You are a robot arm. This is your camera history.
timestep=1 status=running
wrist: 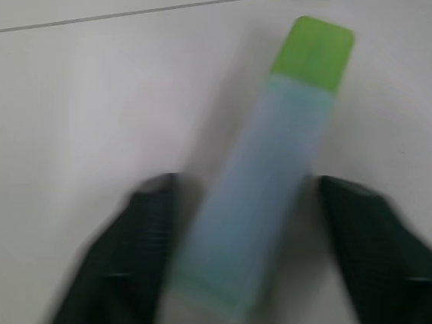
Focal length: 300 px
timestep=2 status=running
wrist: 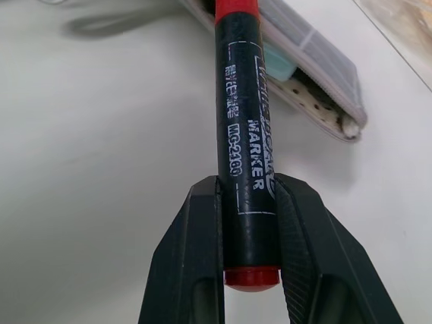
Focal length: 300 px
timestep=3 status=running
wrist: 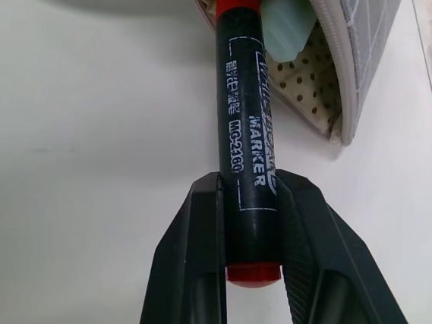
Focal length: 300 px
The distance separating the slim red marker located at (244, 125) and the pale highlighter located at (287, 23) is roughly 6 cm.
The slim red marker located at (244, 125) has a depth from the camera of 9 cm.
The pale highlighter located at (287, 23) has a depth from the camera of 12 cm.
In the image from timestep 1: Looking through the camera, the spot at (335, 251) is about 7 cm away.
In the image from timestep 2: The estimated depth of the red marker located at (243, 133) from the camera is 9 cm.
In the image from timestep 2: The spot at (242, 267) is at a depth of 8 cm.
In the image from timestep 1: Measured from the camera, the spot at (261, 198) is 8 cm away.
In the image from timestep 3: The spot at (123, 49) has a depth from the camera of 14 cm.
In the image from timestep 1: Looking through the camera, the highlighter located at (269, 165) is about 9 cm away.
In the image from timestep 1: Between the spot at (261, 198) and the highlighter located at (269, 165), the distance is 1 cm.
